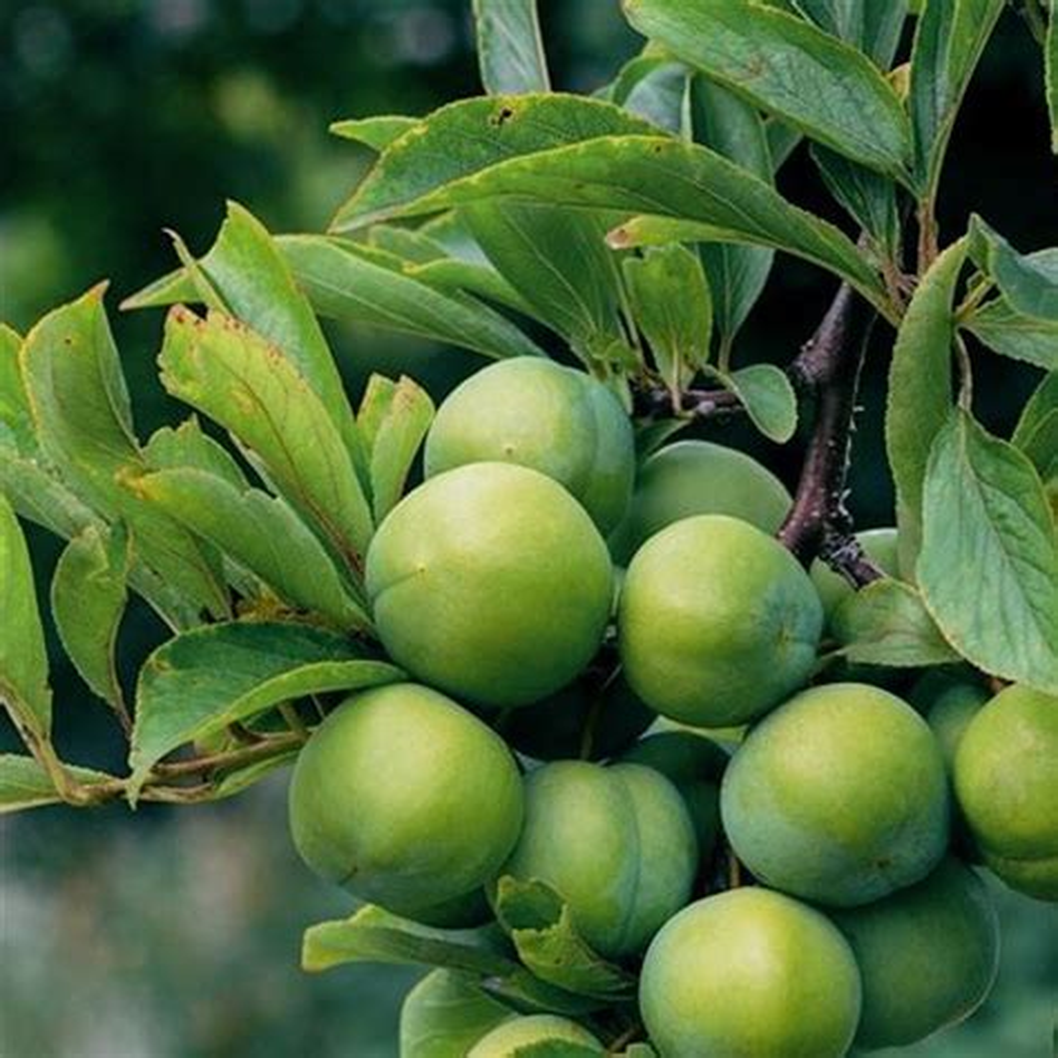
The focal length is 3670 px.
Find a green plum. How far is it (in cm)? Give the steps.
Position in the image: (489, 585)
Opposite edges: (387, 518), (594, 652)
Span in pixels = √((594 - 387)² + (652 - 518)²) = 247 px
Actual span ≈ 3.8 cm
Depth = focal length · actual span / span in pixels = 3670 · 3.8 / 247 = 56.5 cm
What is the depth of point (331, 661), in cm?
55.8
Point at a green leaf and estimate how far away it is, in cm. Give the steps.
Position in the image: (666, 195)
Opposite edges: (407, 204), (876, 275)
Span in pixels = √((876 - 407)² + (275 - 204)²) = 474 px
Actual span ≈ 7.3 cm
Depth = focal length · actual span / span in pixels = 3670 · 7.3 / 474 = 56.5 cm
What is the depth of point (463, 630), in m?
0.556
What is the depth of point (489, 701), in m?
0.566
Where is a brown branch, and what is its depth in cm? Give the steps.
Position in the image: (831, 440)
Opposite edges: (826, 561), (842, 284)
Span in pixels = √((842 - 826)² + (561 - 284)²) = 277 px
Actual span ≈ 4.5 cm
Depth = focal length · actual span / span in pixels = 3670 · 4.5 / 277 = 59.6 cm
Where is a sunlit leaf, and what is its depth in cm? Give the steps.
Position in the image: (922, 391)
Opposite edges: (900, 565), (954, 244)
Span in pixels = √((954 - 900)² + (565 - 244)²) = 326 px
Actual span ≈ 5.0 cm
Depth = focal length · actual span / span in pixels = 3670 · 5.0 / 326 = 56.3 cm
